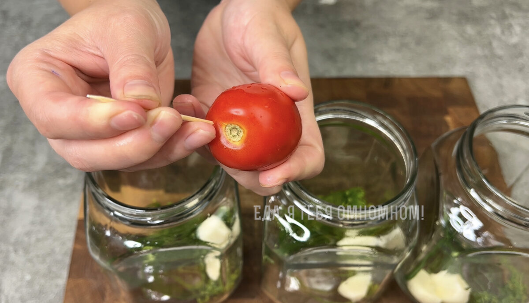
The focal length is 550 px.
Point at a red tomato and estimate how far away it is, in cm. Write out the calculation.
Pixel: (254, 126)
Edges: (209, 144), (299, 118)
Size in pixels = sqrt((299 - 209)^2 + (144 - 118)^2) = 94 px
Actual size ≈ 4.7 cm
Depth = focal length * actual size / size in pixels = 550 * 4.7 / 94 = 27.5 cm
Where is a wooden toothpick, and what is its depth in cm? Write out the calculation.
Pixel: (111, 100)
Edges: (86, 95), (212, 123)
Size in pixels = sqrt((212 - 86)^2 + (123 - 95)^2) = 129 px
Actual size ≈ 5.8 cm
Depth = focal length * actual size / size in pixels = 550 * 5.8 / 129 = 24.7 cm
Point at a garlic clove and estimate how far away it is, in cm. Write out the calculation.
Pixel: (214, 231)
Edges: (198, 226), (230, 235)
Size in pixels = sqrt((230 - 198)^2 + (235 - 226)^2) = 33 px
Actual size ≈ 2.1 cm
Depth = focal length * actual size / size in pixels = 550 * 2.1 / 33 = 35.0 cm
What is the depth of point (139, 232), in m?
0.333
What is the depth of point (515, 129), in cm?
38.4
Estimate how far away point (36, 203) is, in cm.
46.6
